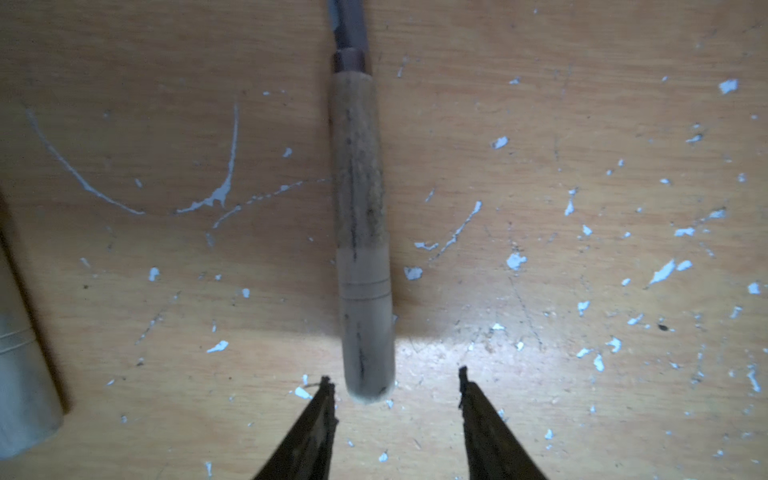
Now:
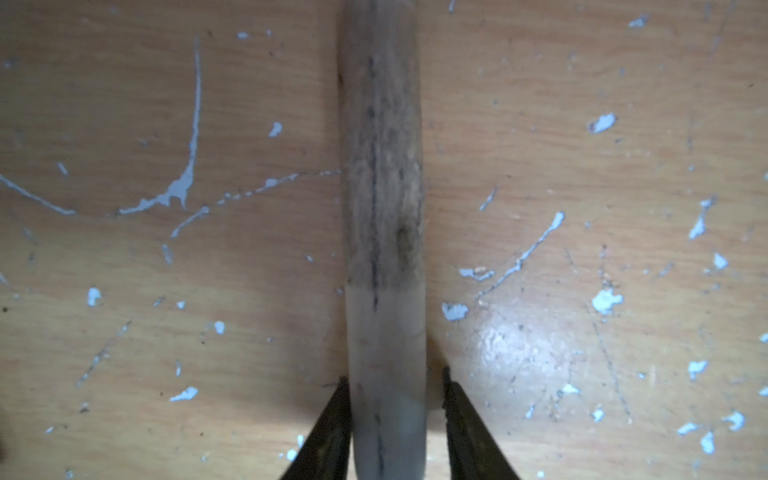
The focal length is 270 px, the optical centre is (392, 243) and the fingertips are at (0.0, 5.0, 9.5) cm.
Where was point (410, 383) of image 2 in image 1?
[380, 311]
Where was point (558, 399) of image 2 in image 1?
[490, 334]
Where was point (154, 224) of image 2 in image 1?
[201, 219]
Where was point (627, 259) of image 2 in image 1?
[526, 231]
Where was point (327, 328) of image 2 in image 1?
[324, 289]
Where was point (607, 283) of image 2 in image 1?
[515, 248]
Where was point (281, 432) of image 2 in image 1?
[291, 372]
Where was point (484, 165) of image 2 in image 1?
[426, 171]
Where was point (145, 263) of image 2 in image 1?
[193, 247]
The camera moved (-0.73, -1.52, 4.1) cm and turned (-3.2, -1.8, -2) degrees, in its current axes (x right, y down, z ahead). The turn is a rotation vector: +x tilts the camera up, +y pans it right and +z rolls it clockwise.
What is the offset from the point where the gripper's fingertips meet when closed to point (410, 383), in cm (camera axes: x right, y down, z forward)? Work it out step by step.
In image 1: (380, 311)
Lens distortion: small
With the camera's turn undone = (380, 311) rotated by (3.2, 1.8, 2) degrees = (387, 295)
Shift in y = 295 - 383 = -88 px
Pixels from centre = 295 - 243 = 52 px
Depth = (focal length × move down - pixels from centre × move ahead) / shift = (270 × (-1.52) - 52 × 4.1) / (-88) = (-410.4 - 213.2) / (-88) = -623.6 / (-88) = 7.1 cm
Right of the camera ≈ 0.5 cm
Down from the camera ≈ 3.5 cm
From the fingertips = (right, down, depth) - fingertips = (0.5, 3.5, 7.1) - (0.0, 5.0, 9.5) = (0.5, -1.5, -2.4) cm
Between the fingers? no
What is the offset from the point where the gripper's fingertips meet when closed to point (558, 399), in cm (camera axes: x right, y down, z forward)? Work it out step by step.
In image 1: (490, 334)
Lens distortion: small
With the camera's turn undone = (490, 334) rotated by (3.2, 1.8, 2) degrees = (495, 322)
Shift in y = 322 - 399 = -77 px
Pixels from centre = 322 - 243 = 79 px
Depth = (focal length × move down - pixels from centre × move ahead) / shift = (270 × (-1.52) - 79 × 4.1) / (-77) = (-410.4 - 323.9) / (-77) = -734.3 / (-77) = 9.5 cm
Right of the camera ≈ 5.8 cm
Down from the camera ≈ 5.2 cm
From the fingertips = (right, down, depth) - fingertips = (5.8, 5.2, 9.5) - (0.0, 5.0, 9.5) = (5.8, 0.2, 0.0) cm
Between the fingers? no
